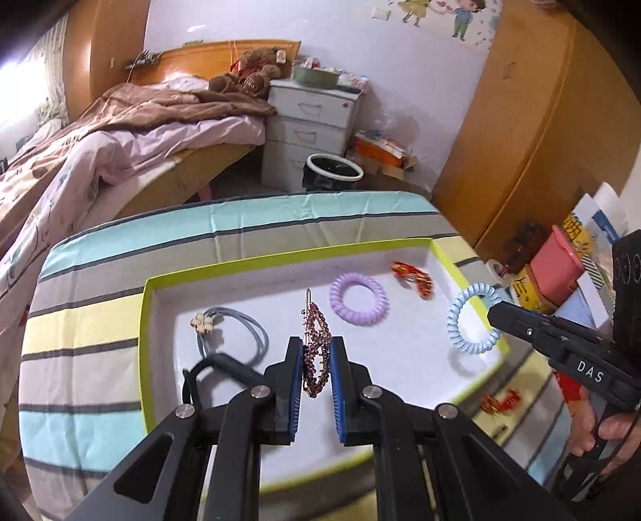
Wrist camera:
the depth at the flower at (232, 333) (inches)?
6.9 inches
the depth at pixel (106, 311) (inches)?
6.2 inches
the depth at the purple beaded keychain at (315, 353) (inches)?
4.8 inches
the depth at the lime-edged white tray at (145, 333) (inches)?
5.2 inches
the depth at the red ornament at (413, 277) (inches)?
9.6 inches
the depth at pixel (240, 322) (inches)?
7.1 inches
